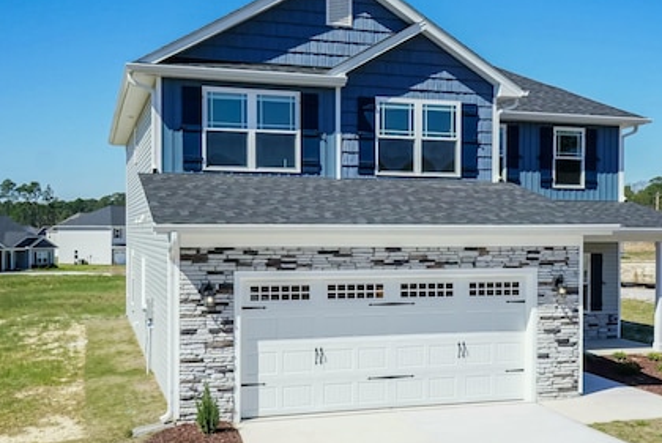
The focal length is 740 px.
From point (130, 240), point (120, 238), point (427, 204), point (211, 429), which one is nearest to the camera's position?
point (211, 429)

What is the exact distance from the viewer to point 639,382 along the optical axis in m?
15.1

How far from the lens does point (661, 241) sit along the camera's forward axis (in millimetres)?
18720

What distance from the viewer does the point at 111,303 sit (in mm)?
35282

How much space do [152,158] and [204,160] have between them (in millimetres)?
1076

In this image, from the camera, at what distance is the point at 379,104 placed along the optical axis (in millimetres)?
15718

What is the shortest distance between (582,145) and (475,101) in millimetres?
5617

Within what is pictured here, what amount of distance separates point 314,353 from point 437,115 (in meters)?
6.35

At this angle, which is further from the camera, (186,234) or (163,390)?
(163,390)

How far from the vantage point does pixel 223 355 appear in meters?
11.9

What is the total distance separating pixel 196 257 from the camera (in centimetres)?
1175

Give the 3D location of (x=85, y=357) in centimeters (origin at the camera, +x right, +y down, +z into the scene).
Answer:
(-642, 357, 1986)

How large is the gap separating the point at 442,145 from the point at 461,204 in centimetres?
240

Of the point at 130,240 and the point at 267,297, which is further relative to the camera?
the point at 130,240

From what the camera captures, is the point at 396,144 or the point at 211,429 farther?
the point at 396,144

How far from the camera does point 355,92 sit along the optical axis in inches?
615

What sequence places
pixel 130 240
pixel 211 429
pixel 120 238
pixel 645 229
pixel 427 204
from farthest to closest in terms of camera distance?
pixel 120 238, pixel 130 240, pixel 645 229, pixel 427 204, pixel 211 429

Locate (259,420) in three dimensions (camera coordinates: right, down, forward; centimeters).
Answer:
(-116, 324, 1207)

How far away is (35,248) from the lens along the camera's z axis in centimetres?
7308

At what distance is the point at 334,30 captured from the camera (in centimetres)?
1638

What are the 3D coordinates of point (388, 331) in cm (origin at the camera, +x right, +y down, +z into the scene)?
(101, 192, 1273)

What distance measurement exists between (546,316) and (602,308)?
8.52 meters

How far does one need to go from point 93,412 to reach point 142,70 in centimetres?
647
